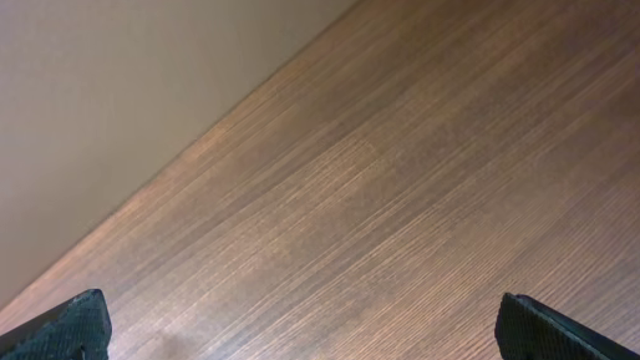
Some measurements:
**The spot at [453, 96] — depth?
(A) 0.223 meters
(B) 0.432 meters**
(B)

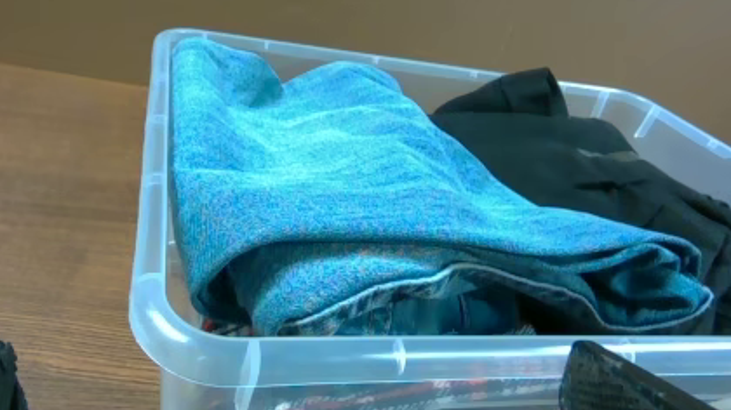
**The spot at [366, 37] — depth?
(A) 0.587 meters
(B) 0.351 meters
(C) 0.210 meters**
(A)

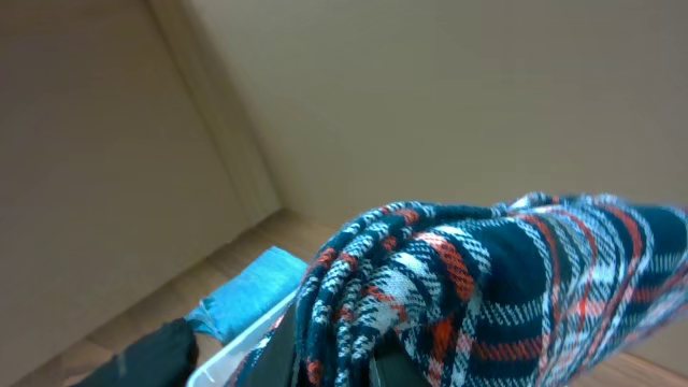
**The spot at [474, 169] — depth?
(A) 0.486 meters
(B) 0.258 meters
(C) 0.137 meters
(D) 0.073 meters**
(A)

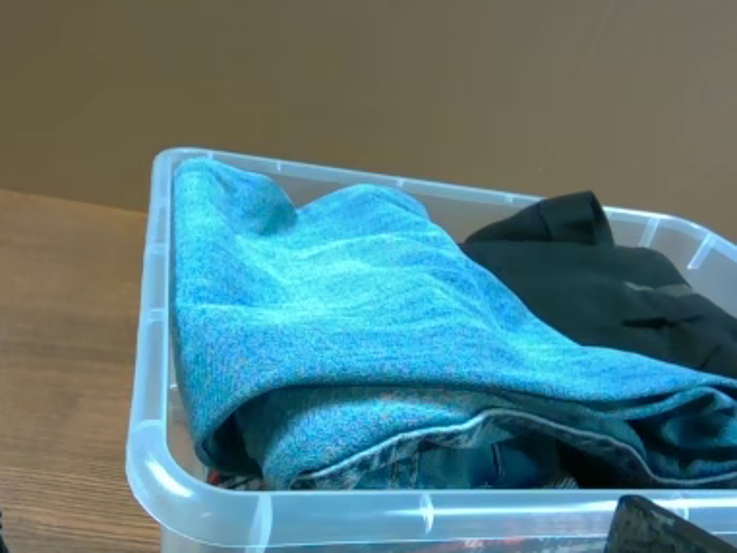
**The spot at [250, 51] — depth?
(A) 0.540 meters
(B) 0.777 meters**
(A)

